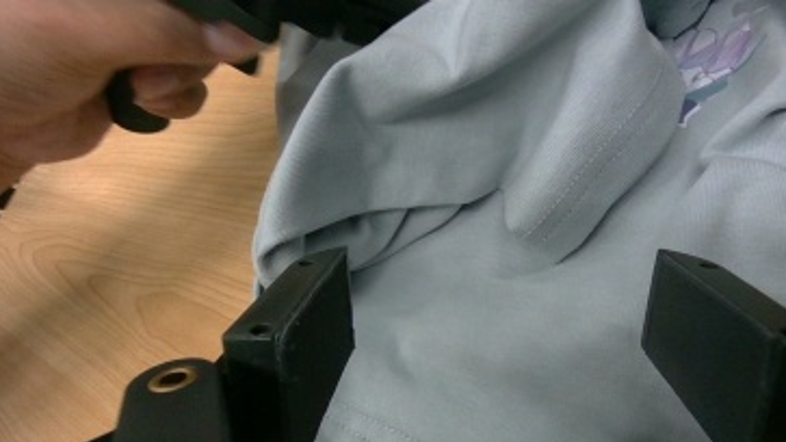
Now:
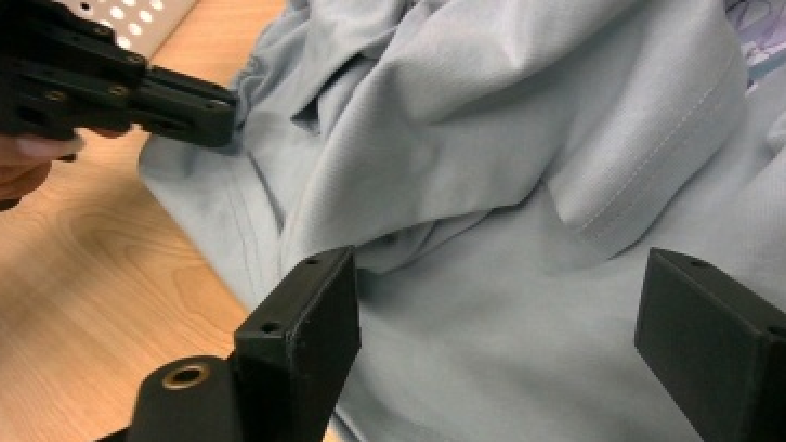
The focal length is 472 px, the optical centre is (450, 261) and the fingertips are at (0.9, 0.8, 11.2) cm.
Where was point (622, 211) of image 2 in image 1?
[563, 218]
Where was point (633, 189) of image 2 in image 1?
[571, 197]
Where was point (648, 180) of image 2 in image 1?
[586, 190]
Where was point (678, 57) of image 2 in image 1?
[606, 76]
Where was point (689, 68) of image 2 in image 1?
[616, 85]
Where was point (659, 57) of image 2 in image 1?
[588, 75]
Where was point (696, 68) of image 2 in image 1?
[623, 86]
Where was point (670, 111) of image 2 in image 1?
[601, 125]
